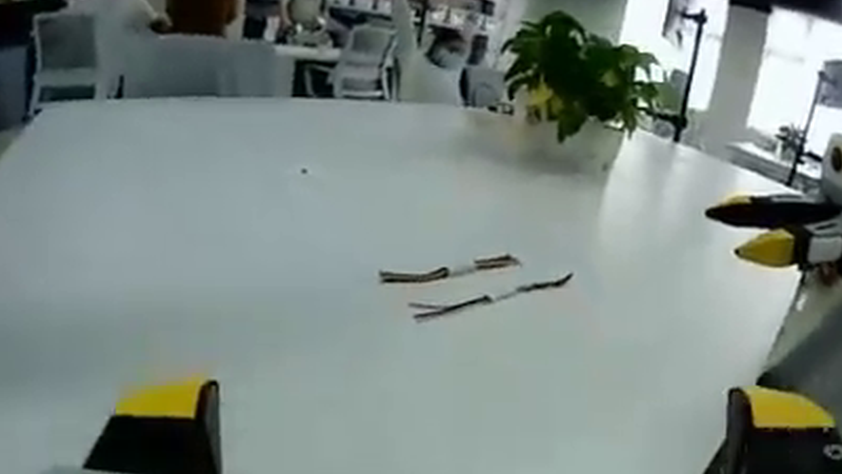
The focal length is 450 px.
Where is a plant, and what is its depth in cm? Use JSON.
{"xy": [577, 76], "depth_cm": 86.6}
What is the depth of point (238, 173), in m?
0.55
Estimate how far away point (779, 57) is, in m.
4.52
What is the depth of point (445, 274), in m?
0.42
